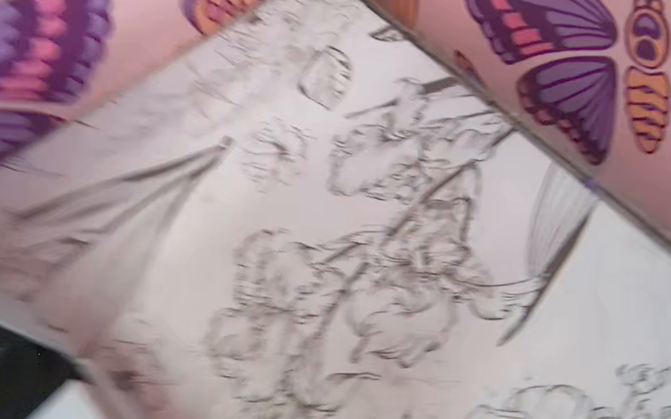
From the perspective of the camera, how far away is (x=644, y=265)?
0.840 ft

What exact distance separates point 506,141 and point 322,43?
0.185 m

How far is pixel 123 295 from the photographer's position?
0.335m

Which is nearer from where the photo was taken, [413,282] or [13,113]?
[413,282]

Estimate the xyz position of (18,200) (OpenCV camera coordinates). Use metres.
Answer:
(-0.249, -0.004, 0.413)

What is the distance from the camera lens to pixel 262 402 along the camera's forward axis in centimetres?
26.9

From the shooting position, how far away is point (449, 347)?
0.850 ft

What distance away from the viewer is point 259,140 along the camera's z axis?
384mm

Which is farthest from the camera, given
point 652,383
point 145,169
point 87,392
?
point 145,169

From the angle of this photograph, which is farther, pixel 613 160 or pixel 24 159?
pixel 24 159

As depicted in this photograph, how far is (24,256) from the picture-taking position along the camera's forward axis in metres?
0.377

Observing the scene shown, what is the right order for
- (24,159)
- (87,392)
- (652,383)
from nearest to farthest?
(652,383), (87,392), (24,159)

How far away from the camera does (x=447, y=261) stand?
0.288m

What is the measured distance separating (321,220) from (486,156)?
0.388 ft

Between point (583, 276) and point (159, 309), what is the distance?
263mm

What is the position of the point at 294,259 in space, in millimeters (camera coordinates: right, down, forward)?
(-25, 31, 317)

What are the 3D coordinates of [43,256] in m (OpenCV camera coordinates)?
(-0.210, 0.034, 0.373)

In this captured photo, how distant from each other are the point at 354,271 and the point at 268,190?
3.68 inches

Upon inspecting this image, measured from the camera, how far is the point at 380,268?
0.297 meters

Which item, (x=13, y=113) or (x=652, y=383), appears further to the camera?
(x=13, y=113)

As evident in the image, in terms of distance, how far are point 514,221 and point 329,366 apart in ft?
0.457

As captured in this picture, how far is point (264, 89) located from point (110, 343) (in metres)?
0.215

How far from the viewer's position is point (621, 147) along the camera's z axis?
29.1cm
